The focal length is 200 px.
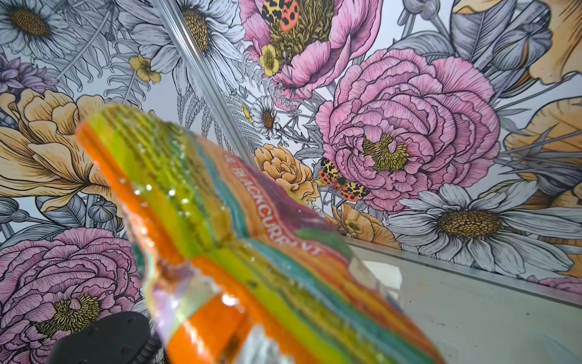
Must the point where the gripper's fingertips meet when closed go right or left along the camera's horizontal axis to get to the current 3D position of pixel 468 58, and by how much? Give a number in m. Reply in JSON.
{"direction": "right", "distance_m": 0.271}

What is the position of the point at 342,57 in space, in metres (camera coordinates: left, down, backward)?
(-0.111, -0.247, -0.397)

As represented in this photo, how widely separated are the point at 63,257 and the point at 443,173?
2.736 ft

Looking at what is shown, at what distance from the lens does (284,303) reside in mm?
71

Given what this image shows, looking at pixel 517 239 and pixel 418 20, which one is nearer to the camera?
pixel 418 20

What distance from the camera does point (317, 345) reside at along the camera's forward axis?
0.065 meters

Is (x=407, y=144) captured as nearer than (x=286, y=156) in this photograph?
Yes

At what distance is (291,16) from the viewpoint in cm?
40.7

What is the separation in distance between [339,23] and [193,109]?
0.467m

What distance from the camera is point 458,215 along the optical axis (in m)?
0.444

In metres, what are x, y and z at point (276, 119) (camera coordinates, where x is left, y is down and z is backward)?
(0.027, -0.200, -0.593)

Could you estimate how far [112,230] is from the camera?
1.678ft

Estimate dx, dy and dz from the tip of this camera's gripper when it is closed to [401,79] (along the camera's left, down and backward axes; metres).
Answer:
(-0.207, -0.240, -0.267)

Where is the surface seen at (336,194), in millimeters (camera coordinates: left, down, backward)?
(-161, 7, -635)

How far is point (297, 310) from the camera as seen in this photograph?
0.070m

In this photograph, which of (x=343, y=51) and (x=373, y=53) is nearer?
(x=373, y=53)

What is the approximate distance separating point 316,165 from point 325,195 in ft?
0.358

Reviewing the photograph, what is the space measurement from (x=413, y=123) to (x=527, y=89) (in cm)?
14.0

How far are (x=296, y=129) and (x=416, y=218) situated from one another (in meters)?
0.379

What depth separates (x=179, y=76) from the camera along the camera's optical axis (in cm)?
59.6

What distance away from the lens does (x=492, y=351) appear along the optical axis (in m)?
0.379

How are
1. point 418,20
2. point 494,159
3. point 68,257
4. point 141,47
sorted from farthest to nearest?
point 141,47 > point 68,257 > point 494,159 > point 418,20

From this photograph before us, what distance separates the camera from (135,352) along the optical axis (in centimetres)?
16.7

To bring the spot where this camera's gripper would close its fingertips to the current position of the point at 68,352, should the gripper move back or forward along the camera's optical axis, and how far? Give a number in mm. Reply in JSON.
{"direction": "forward", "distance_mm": 69}

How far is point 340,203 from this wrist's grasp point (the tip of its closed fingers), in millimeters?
580

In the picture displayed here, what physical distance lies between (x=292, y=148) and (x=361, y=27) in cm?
32.9

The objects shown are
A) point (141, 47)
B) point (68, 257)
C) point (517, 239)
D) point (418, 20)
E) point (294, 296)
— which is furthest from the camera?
point (141, 47)
